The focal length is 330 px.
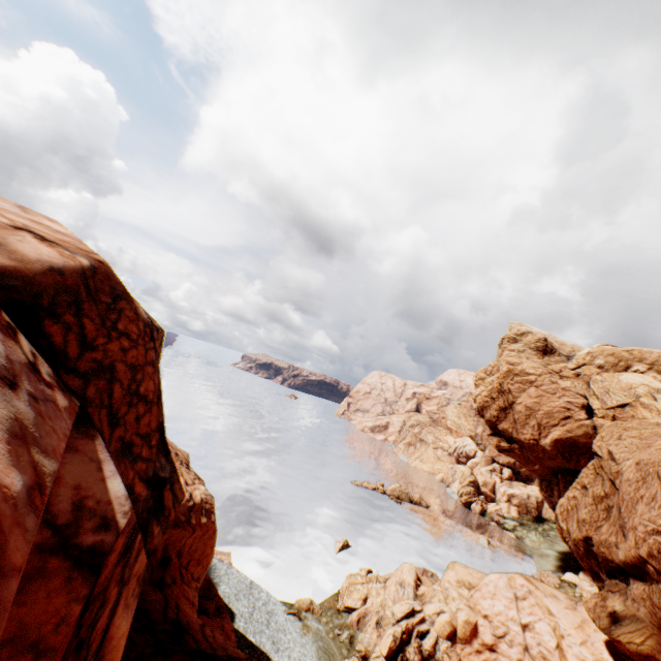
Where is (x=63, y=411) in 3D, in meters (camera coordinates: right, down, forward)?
(-3.04, 0.92, 3.77)

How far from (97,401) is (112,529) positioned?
84.3 inches

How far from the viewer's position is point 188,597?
11594 millimetres

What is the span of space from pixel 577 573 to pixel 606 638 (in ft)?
137

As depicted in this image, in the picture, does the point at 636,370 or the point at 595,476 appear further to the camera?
the point at 636,370

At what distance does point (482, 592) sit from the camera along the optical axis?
27719 millimetres

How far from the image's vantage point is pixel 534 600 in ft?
85.2

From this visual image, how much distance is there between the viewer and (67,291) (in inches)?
212

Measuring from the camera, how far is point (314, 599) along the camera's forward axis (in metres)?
33.6

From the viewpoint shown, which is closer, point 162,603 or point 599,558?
point 162,603

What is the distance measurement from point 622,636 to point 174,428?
73.2 metres

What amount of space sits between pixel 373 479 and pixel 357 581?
4549cm

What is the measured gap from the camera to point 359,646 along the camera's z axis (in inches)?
993

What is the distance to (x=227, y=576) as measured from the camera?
1251 inches

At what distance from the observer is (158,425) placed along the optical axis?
6727mm

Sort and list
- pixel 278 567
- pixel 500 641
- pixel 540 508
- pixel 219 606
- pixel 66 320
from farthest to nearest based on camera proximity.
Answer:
pixel 540 508 > pixel 278 567 > pixel 500 641 > pixel 219 606 > pixel 66 320

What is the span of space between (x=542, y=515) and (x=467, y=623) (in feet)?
213

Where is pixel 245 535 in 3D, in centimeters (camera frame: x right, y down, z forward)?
(-1051, 2530, 4078)

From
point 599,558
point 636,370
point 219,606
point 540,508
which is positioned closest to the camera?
point 599,558

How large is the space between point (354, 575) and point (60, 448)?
42361 millimetres

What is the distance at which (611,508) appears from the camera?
2227 cm

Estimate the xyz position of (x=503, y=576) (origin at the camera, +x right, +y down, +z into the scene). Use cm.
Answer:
(1452, 2067, 2773)

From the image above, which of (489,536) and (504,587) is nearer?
(504,587)
